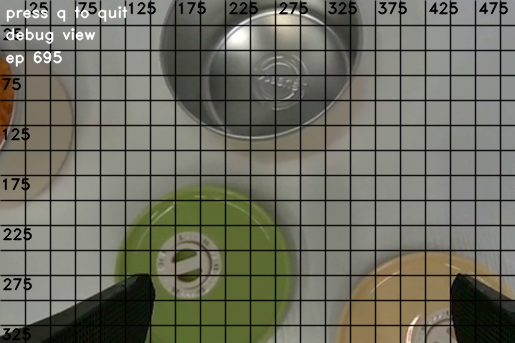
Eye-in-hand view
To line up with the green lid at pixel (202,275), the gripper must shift left.
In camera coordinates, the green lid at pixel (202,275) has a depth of 0.317 meters.
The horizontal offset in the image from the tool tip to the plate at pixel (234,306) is 0.044 meters to the left.
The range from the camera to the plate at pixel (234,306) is 0.314 meters.
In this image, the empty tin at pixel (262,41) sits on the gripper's left.
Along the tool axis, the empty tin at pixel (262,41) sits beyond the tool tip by 0.225 meters.
